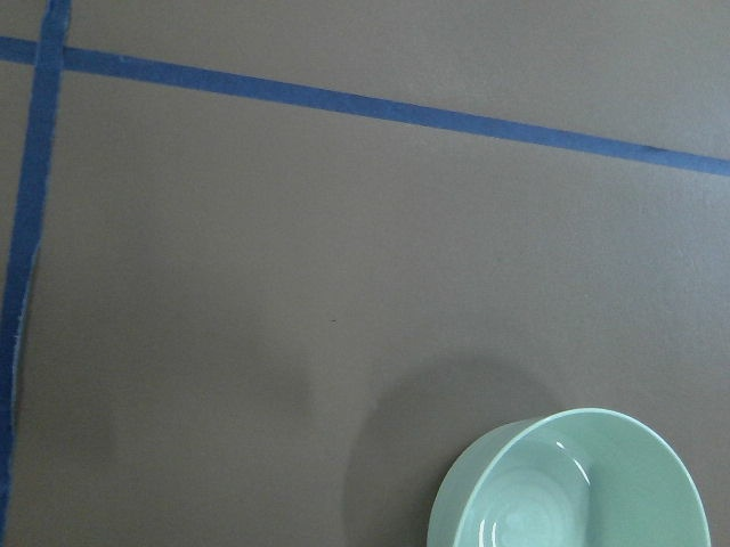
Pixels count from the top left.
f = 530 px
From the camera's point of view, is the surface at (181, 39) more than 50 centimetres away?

No

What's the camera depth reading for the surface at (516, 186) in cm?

26.1 centimetres

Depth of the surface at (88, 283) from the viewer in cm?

19.9 centimetres

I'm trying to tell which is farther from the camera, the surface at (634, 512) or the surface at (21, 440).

The surface at (634, 512)

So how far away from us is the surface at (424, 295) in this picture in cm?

23.9 centimetres

